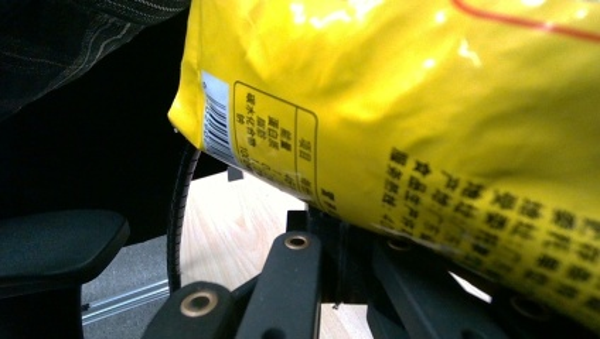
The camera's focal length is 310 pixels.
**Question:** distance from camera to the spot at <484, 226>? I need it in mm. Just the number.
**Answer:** 51

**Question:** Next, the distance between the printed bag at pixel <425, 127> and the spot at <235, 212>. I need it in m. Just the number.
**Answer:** 0.325

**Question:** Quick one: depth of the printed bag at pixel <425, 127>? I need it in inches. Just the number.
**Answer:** 2.0

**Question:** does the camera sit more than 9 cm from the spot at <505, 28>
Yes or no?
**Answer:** No.

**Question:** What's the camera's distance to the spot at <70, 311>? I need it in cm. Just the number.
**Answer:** 30.0

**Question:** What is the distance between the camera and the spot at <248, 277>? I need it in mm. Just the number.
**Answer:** 267

